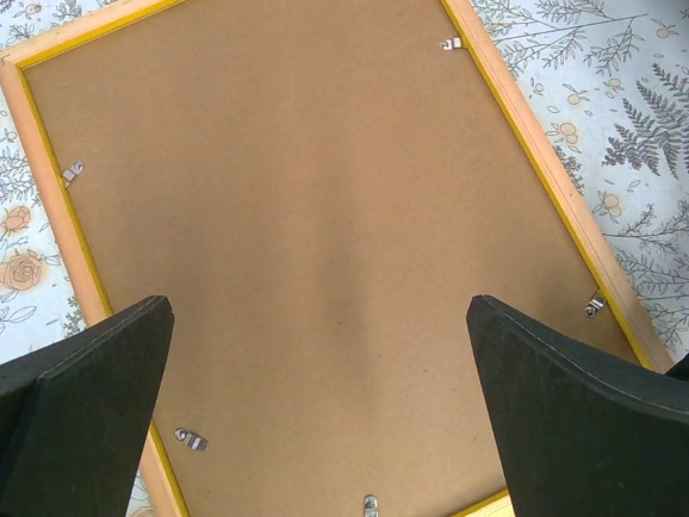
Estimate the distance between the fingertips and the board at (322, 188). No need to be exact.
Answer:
Roughly 0.22 m.
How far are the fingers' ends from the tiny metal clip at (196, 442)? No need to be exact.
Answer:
Something like 0.24 m.
